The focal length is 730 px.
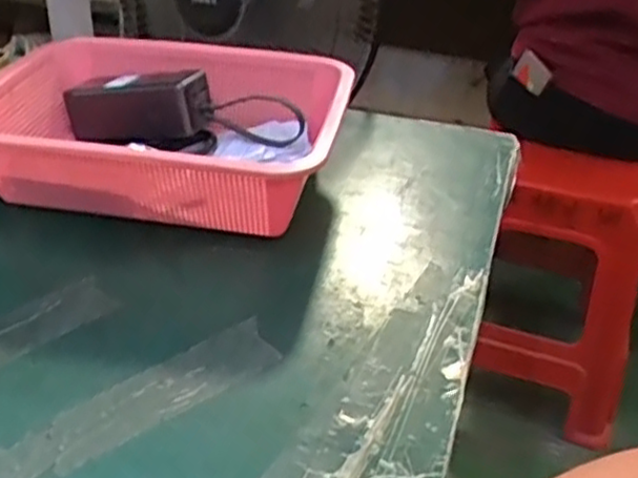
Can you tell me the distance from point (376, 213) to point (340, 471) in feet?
0.817

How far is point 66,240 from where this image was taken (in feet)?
1.816

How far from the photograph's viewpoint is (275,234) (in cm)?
55.7

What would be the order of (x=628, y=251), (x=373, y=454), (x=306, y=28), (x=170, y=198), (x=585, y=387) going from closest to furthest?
1. (x=373, y=454)
2. (x=170, y=198)
3. (x=306, y=28)
4. (x=628, y=251)
5. (x=585, y=387)

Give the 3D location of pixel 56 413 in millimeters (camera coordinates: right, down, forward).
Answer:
(-151, 101, 411)

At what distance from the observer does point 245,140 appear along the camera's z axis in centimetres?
63.2

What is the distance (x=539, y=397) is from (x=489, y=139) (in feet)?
2.447

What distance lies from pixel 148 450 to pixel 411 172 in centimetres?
35.5

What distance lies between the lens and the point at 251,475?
0.383 meters

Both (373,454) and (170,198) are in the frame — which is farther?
(170,198)

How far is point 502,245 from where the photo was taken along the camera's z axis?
1.540 m

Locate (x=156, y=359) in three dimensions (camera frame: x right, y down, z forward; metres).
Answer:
(-0.102, 0.076, 0.452)

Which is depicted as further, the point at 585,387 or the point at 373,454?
the point at 585,387

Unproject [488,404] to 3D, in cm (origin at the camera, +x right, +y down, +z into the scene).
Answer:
(30.4, 29.9, 132.7)

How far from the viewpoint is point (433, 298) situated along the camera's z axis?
51.3 centimetres

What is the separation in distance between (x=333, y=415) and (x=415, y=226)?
0.206 metres

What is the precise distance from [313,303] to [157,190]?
14.4 cm

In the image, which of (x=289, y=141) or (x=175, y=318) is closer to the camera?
(x=175, y=318)

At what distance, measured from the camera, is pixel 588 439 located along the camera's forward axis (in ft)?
4.379

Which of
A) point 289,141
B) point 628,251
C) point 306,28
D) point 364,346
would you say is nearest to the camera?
point 364,346

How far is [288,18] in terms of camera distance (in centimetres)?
86.5

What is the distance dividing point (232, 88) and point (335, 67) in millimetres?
105

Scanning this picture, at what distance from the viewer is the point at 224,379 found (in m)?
0.441
